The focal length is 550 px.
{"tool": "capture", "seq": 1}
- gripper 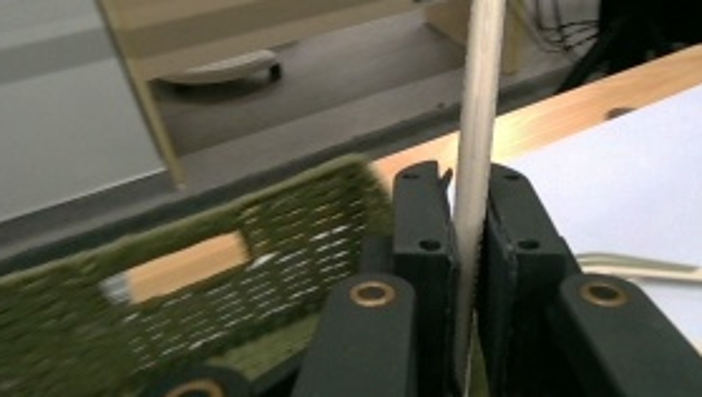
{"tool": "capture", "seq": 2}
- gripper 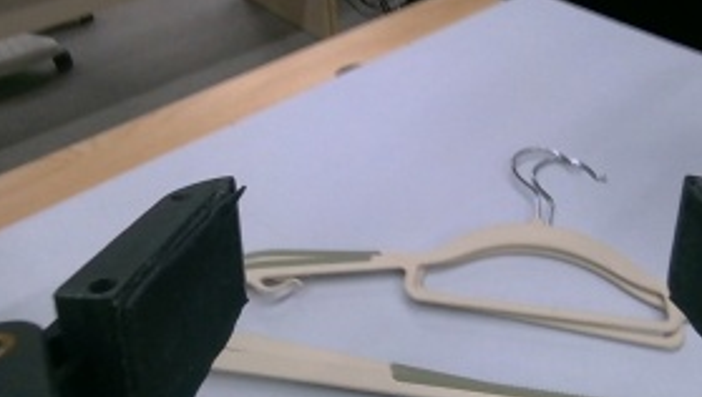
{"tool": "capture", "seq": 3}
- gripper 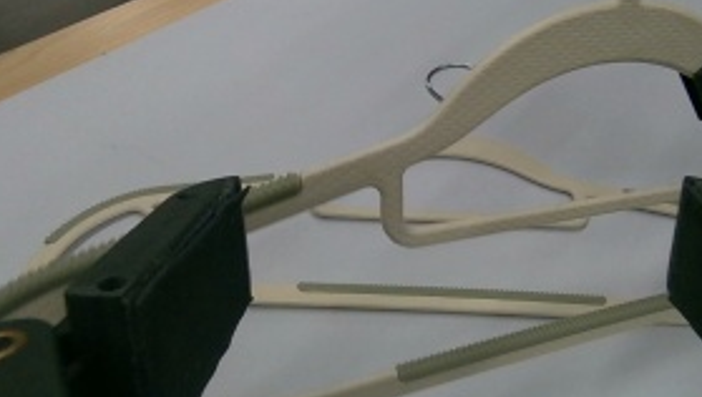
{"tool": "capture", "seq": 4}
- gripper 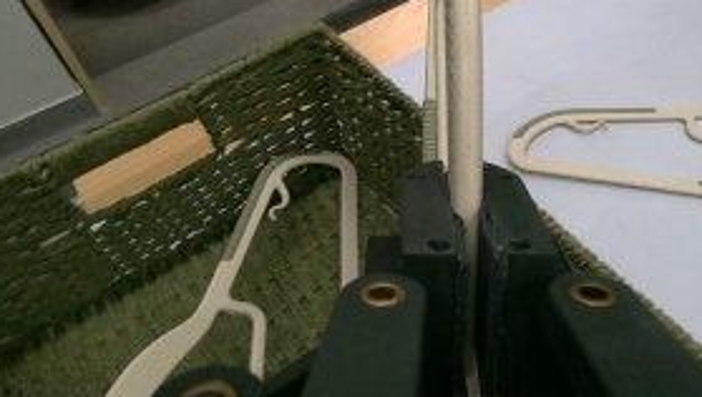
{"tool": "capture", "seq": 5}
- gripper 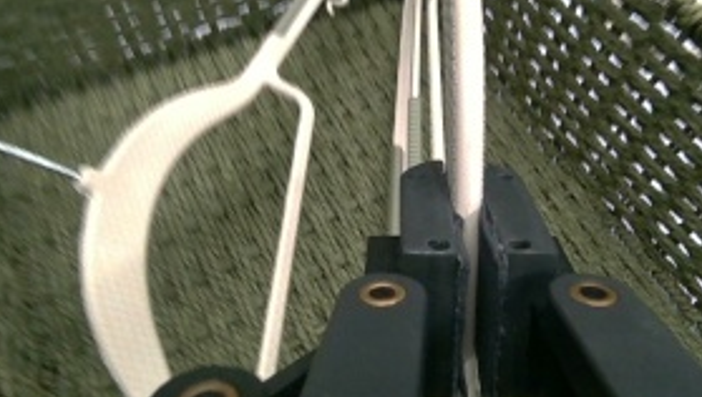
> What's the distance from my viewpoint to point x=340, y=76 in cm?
30.9 centimetres
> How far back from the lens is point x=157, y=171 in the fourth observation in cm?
45.0 centimetres
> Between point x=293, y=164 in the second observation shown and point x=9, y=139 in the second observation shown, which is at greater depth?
Point x=9, y=139 in the second observation shown
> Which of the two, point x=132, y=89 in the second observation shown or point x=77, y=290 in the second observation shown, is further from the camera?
Point x=132, y=89 in the second observation shown
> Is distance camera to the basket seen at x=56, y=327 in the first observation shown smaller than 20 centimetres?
No
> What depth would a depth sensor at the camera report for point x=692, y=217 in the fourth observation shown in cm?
35.2 centimetres
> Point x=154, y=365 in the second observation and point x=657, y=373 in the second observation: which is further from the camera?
Point x=657, y=373 in the second observation
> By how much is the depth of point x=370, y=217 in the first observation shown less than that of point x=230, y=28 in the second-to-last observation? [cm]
128.7 centimetres
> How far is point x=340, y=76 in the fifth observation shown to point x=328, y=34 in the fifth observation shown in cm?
3.5 centimetres
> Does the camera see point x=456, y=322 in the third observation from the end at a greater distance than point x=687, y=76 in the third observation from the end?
Yes
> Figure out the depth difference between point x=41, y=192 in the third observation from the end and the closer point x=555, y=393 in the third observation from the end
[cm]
9.7 centimetres
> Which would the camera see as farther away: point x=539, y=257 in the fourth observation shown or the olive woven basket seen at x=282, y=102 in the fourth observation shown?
The olive woven basket seen at x=282, y=102 in the fourth observation shown
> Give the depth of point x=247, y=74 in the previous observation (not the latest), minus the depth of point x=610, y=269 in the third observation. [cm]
5.7 centimetres
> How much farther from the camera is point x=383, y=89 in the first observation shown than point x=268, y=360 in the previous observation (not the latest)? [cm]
156.8 centimetres
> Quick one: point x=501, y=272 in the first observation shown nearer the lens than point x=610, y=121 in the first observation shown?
Yes
